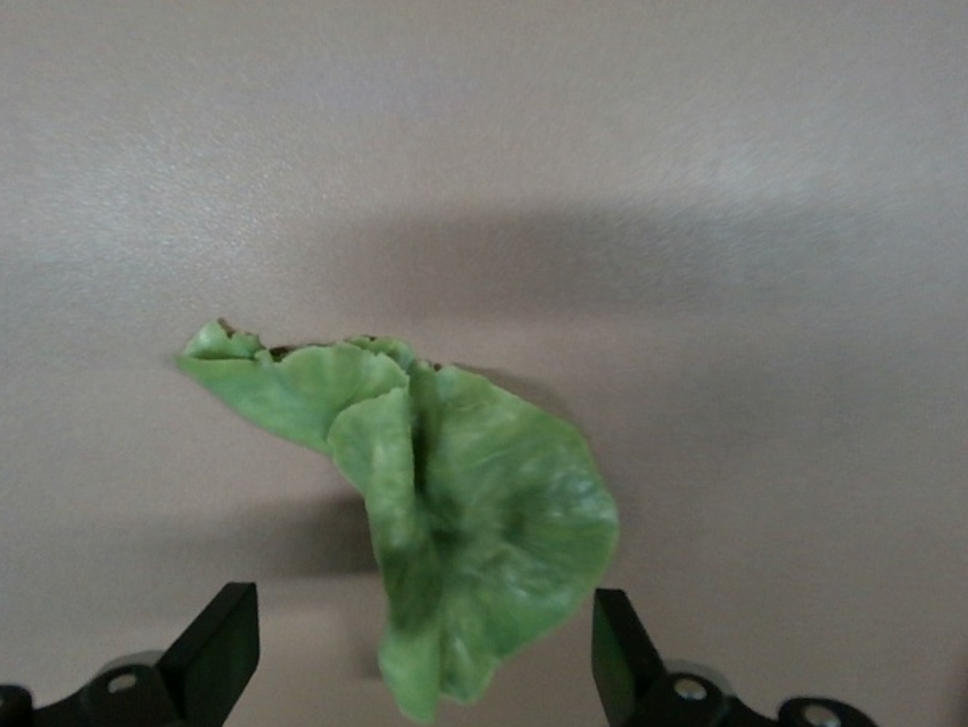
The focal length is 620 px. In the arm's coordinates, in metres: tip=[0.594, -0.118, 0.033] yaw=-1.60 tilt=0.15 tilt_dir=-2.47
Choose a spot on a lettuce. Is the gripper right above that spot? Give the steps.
Lettuce: at (493, 516)
Going straight down, the gripper lands at: (423, 588)
Error right in the image ≈ 0.021 m
Error up in the image ≈ 0.019 m
Image right, in the arm's axes = (cos(yaw), sin(yaw)) = (cos(-1.60), sin(-1.60)) = (-0.029, -1.000)
Image up, in the arm's axes = (-sin(yaw), cos(yaw)) = (1.000, -0.029)
Move = error right × image right + error up × image up = 0.021 × (-0.029, -1.000) + 0.019 × (1.000, -0.029) = (0.018, -0.022) m
Target = tip + move = (0.594, -0.118) + (0.018, -0.022) = (0.612, -0.140) m
Length of the move = √(0.018² + (-0.022)²) = 0.028 m
Lined up (within 0.02 m)? 0.028 ≥ 0.02, so no
